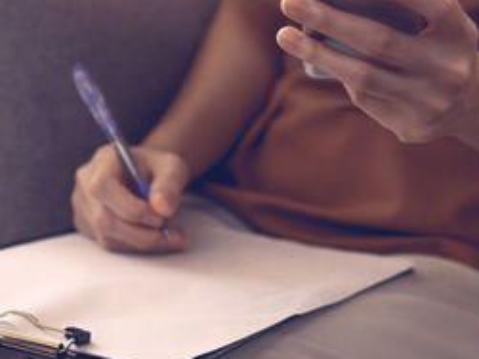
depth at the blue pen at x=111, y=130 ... 1.3m.
